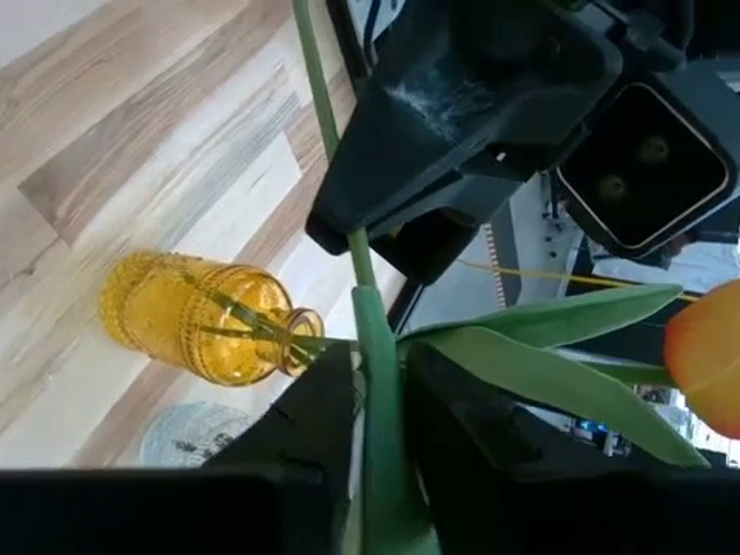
Between the yellow vase at pixel (173, 299) and the green leaf at pixel (521, 369), the lens is nearest to the green leaf.
Edge to edge, the yellow vase at pixel (173, 299) spans 0.056 meters.
